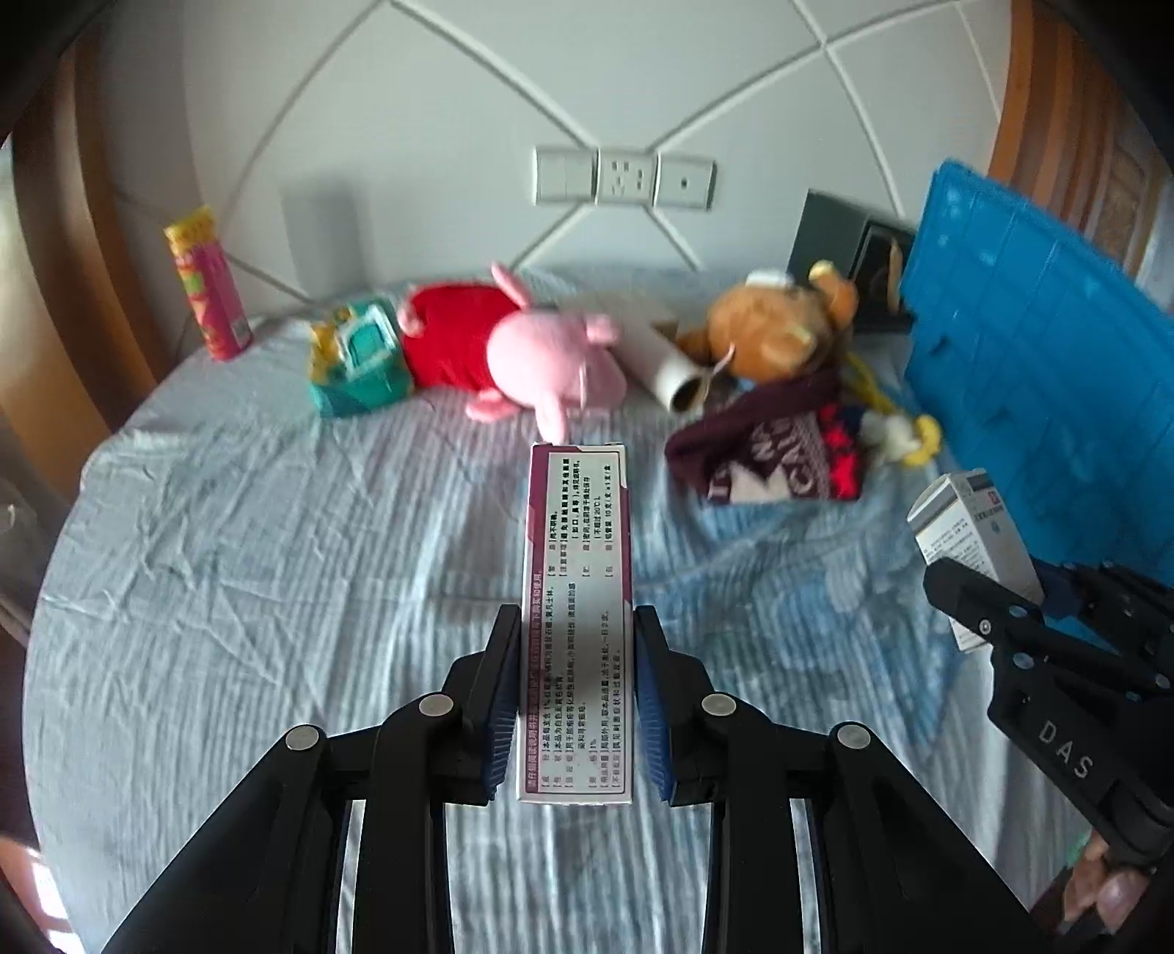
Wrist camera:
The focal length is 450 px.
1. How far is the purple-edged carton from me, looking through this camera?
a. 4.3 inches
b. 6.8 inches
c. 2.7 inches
a
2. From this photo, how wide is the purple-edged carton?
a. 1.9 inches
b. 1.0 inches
b
